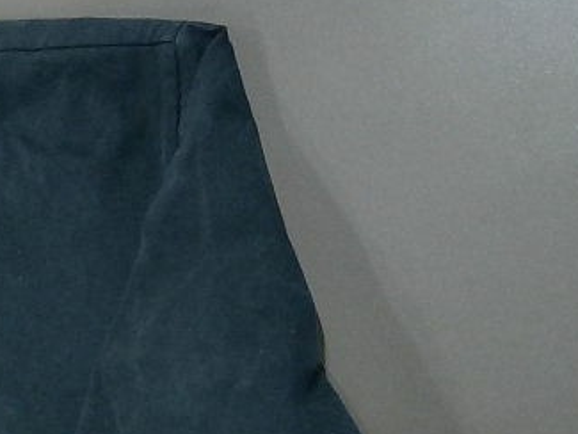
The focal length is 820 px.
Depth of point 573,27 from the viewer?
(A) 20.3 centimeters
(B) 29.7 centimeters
B
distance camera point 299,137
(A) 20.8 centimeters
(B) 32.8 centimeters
B
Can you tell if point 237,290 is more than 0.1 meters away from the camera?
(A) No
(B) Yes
B
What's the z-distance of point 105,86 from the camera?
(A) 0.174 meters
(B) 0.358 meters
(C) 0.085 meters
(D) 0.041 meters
B
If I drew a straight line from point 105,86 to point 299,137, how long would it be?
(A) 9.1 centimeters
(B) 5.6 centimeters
A
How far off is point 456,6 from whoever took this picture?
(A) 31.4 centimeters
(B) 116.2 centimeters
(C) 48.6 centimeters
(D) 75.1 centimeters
A
